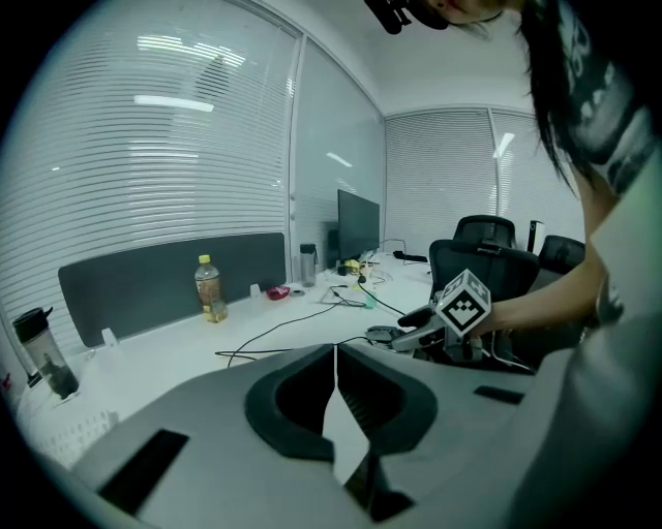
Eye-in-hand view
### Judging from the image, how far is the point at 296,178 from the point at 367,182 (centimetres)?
82.0

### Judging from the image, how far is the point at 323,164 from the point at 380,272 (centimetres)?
74.3

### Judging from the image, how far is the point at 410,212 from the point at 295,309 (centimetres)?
156.3

